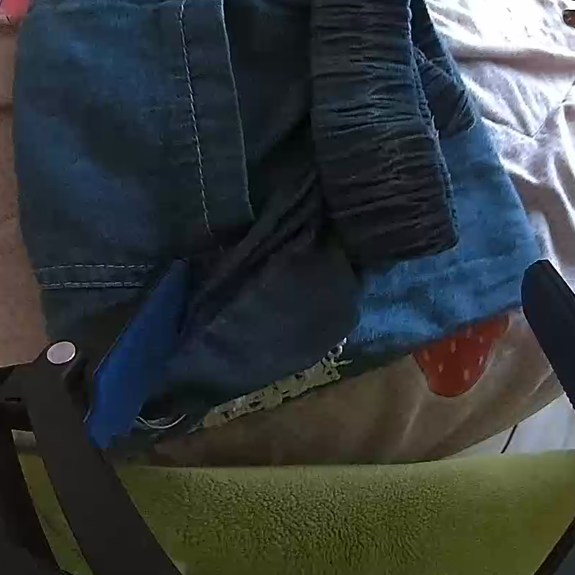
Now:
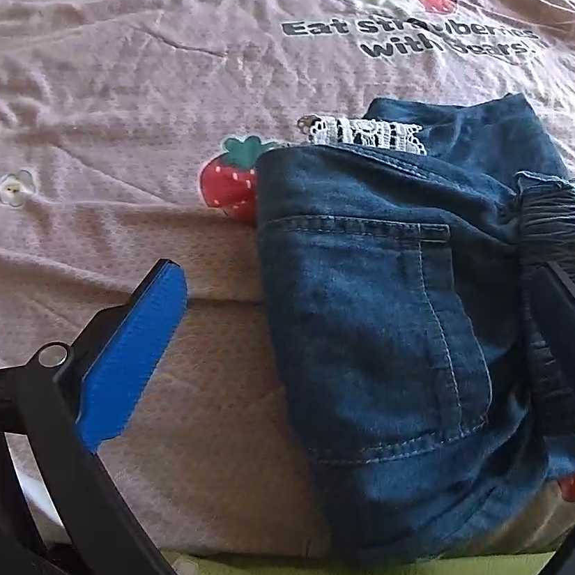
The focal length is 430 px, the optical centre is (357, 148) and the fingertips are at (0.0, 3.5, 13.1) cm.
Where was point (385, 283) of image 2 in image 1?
[133, 43]
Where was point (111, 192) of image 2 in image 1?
out of view
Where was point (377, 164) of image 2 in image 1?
out of view
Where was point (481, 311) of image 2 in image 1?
[255, 87]
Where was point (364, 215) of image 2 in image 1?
out of view
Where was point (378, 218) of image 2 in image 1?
out of view
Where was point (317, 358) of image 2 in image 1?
[44, 145]
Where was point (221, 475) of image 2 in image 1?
out of view
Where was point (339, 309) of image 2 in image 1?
[71, 79]
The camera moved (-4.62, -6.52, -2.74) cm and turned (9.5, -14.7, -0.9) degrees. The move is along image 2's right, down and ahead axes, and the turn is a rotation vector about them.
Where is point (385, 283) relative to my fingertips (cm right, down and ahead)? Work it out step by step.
Match in image 1: (133, 43)
Lens distortion: too large to triangulate
Depth by eye ≈ 16.7 cm
Right of the camera ≈ 1.1 cm
Down from the camera ≈ 5.5 cm
Offset = (right, down, depth) - fingertips = (1.1, 5.5, 16.7) - (0.0, 3.5, 13.1) = (1.1, 2.0, 3.6) cm
Between the fingers? no
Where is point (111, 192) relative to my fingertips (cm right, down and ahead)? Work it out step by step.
Match in image 1: out of view, so can't triangulate
Depth by eye ≈ 21.4 cm
Right of the camera ≈ -14.0 cm
Down from the camera ≈ 2.5 cm
Offset = (right, down, depth) - fingertips = (-14.0, 2.5, 21.4) - (0.0, 3.5, 13.1) = (-14.0, -1.0, 8.3) cm
Between the fingers? no
